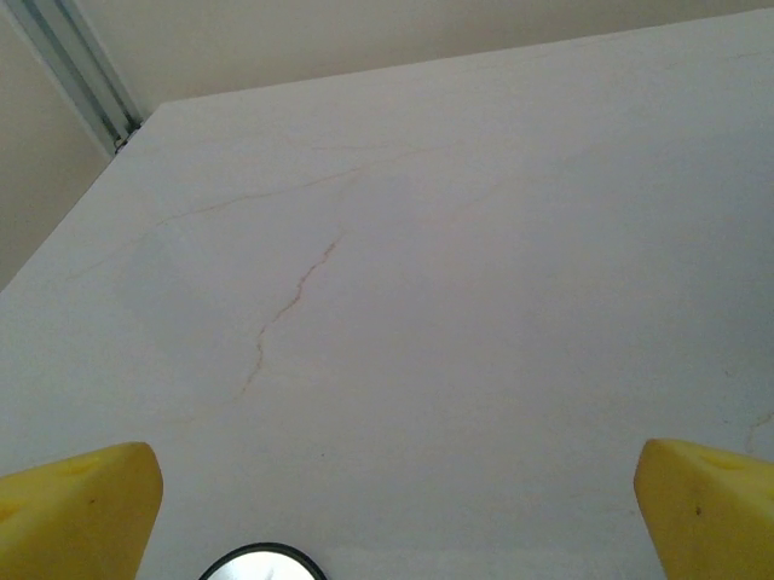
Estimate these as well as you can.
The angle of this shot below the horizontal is 46 deg.
